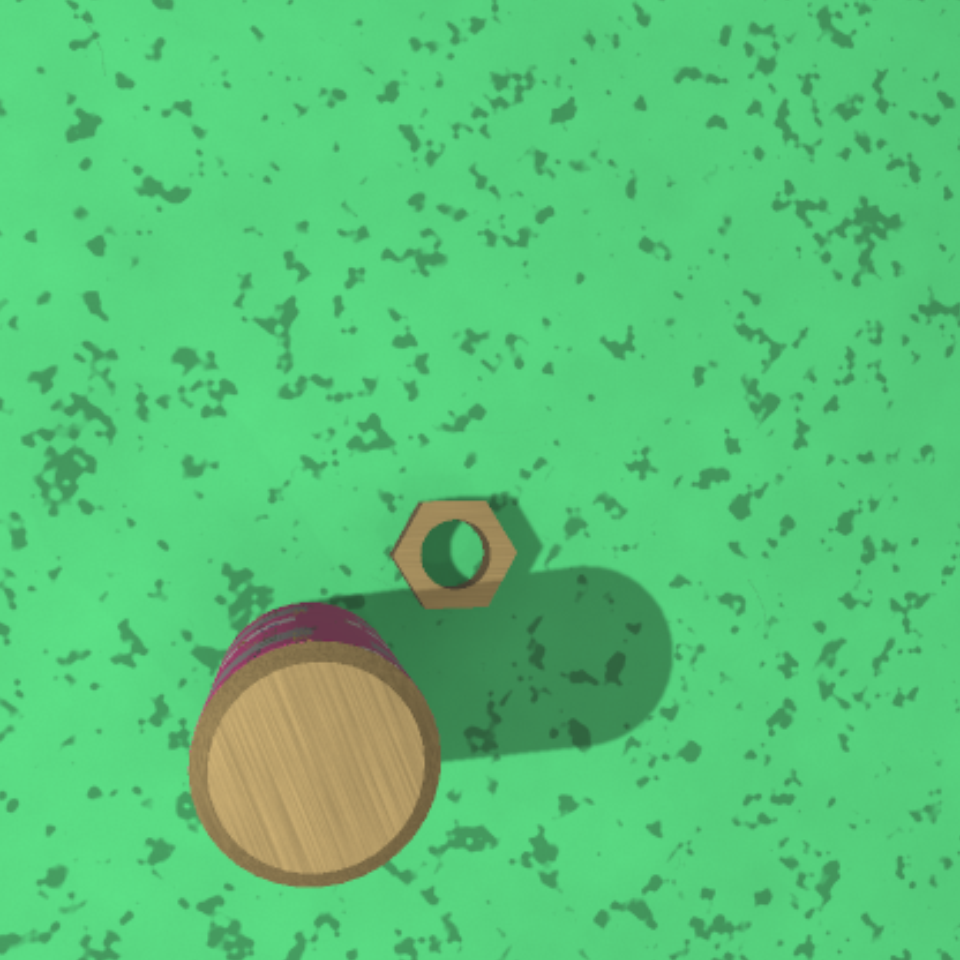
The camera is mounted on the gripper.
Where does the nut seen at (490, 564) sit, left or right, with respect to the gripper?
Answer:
left
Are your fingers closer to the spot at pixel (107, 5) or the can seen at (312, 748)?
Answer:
the can seen at (312, 748)
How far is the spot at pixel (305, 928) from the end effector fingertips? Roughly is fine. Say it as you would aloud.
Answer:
three hundred sixty-six millimetres
